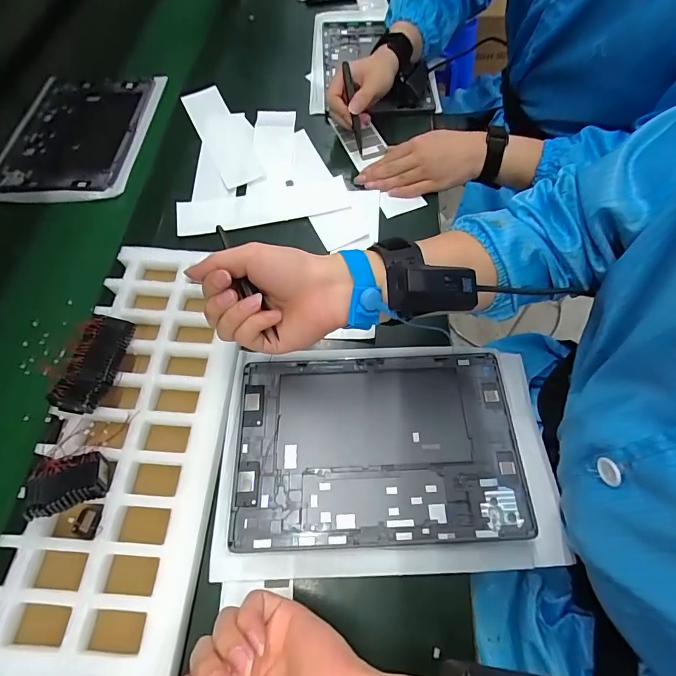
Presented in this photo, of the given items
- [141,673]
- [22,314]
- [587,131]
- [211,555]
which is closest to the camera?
[141,673]

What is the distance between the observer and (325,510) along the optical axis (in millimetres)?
366

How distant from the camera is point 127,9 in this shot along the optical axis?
0.85 m

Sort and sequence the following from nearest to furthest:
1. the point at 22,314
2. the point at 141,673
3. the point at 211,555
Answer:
the point at 141,673
the point at 211,555
the point at 22,314

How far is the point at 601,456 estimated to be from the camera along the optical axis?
30.1cm

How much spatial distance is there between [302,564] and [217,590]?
69 mm

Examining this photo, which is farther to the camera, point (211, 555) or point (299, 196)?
point (299, 196)

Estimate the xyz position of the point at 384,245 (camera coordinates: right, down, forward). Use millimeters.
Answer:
(38, -76, 331)

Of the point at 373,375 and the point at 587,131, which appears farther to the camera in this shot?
the point at 587,131

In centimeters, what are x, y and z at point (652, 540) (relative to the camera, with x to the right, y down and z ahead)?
(18.3, 11.7, 24.5)

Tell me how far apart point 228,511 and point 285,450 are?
6.8cm

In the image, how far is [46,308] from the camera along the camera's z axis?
25.47 inches

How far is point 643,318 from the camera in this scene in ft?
0.91

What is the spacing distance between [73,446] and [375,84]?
54.2 centimetres

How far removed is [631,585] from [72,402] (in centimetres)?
43.2

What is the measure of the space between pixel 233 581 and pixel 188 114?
0.59 meters

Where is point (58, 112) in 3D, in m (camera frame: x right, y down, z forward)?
(-0.425, -0.344, 0.619)

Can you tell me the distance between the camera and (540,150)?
19.86 inches

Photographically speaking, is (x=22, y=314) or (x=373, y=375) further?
(x=22, y=314)

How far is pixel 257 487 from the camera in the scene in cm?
37.4

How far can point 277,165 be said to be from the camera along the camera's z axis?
1.805ft

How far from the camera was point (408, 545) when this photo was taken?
35.1 centimetres

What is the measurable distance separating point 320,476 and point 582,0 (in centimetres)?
61.4
